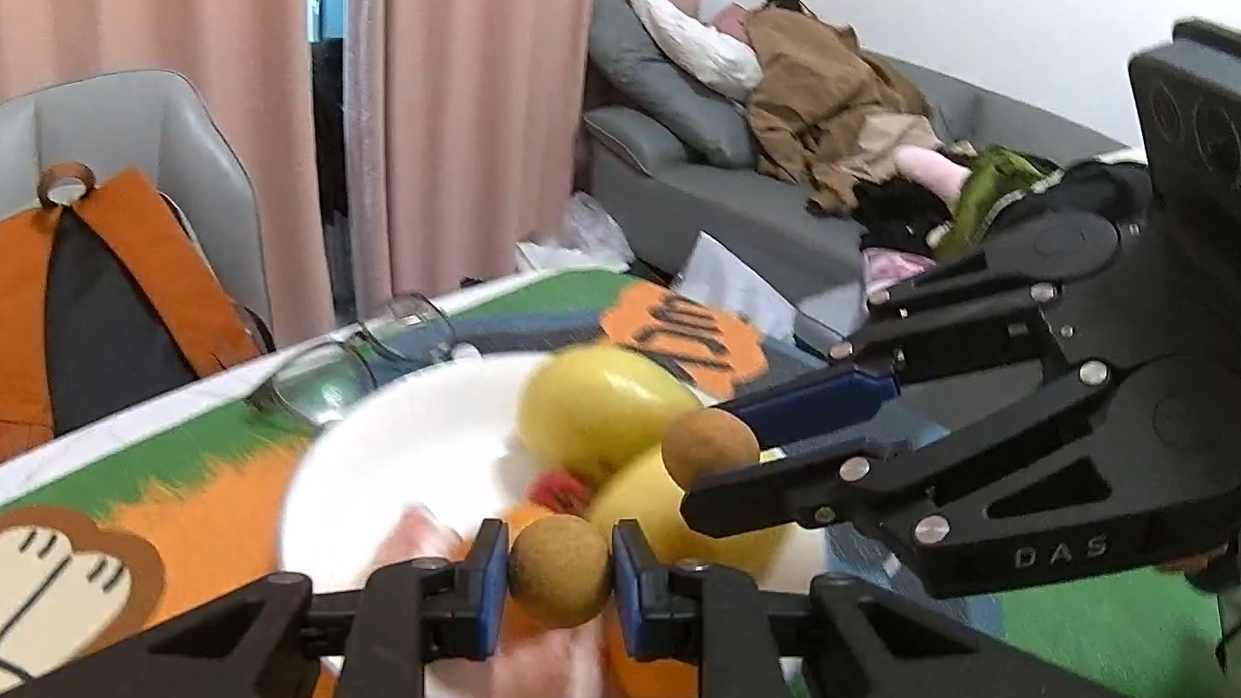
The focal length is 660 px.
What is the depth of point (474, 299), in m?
0.452
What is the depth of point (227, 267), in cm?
58.9
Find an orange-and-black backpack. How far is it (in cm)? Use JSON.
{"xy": [67, 321], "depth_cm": 44.6}
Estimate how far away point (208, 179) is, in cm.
57.4
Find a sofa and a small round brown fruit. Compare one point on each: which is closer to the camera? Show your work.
Sofa: at (747, 170), depth ≈ 189.8 cm
Small round brown fruit: at (559, 570), depth ≈ 14.0 cm
Depths: 14.0 < 189.8
Closer: small round brown fruit
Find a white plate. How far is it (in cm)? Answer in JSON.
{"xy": [385, 444], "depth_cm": 27.3}
